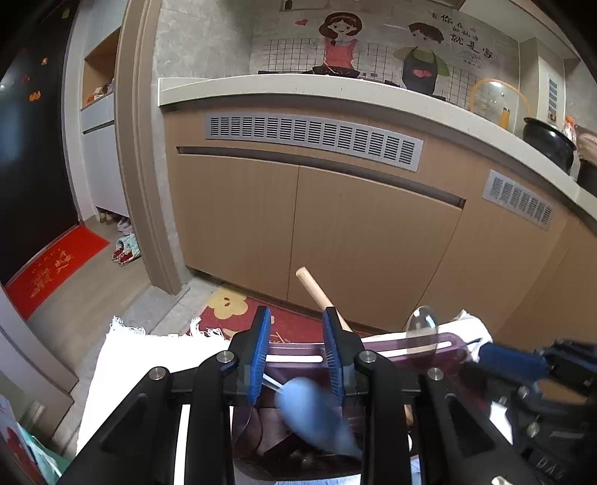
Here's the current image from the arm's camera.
**Question:** dist point x=441, y=150 to point x=111, y=258 (cm)? Just the number.
**Answer:** 164.8

**Question:** camera to point x=111, y=258 longer than camera to point x=448, y=136?
**Answer:** yes

**Question:** How far from point x=237, y=96 is point x=397, y=210 (cm)? Just the number.
**Answer:** 52.5

**Question:** When you look at this photo, can you tell me which of the two, point x=279, y=166 or point x=441, y=150, is positioned farther away from the camera that took it?
**Answer:** point x=279, y=166

